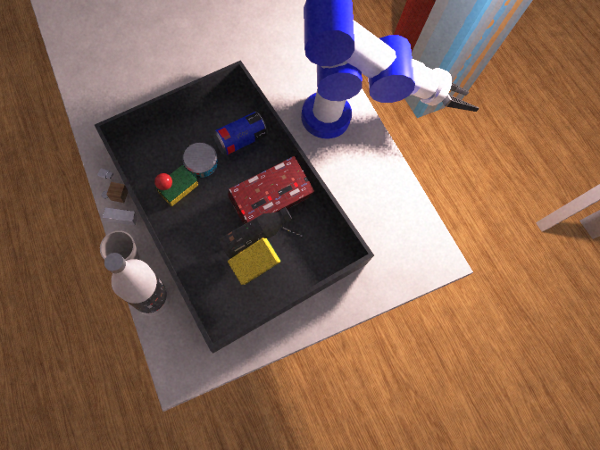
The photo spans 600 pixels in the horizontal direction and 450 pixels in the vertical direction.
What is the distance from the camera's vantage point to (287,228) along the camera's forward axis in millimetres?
1059

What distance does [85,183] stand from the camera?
71.92 inches

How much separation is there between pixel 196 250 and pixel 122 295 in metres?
0.262

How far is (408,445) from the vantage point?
1.603 m

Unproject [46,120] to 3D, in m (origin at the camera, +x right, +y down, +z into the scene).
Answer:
(-1.139, -0.469, 1.914)

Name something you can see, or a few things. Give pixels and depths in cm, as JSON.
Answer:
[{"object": "can", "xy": [200, 159], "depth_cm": 106.2}, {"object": "box", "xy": [270, 190], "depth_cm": 101.6}, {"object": "block", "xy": [120, 216], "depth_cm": 100.2}, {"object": "bottle", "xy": [137, 285], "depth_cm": 76.7}]

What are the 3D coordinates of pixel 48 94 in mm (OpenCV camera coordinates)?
(-1160, -604, 1963)

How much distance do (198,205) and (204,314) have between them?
262 mm

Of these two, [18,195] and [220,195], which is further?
[18,195]

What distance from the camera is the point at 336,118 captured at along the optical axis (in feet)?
3.703

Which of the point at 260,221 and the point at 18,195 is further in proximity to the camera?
the point at 18,195

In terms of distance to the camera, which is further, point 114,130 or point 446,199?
point 446,199

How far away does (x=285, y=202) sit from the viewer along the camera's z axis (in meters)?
1.017

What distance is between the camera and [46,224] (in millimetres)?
1746

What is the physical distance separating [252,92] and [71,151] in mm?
1138

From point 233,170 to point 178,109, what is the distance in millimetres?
231

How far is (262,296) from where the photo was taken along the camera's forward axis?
99.5 cm

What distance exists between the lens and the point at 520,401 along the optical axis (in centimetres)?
170.0
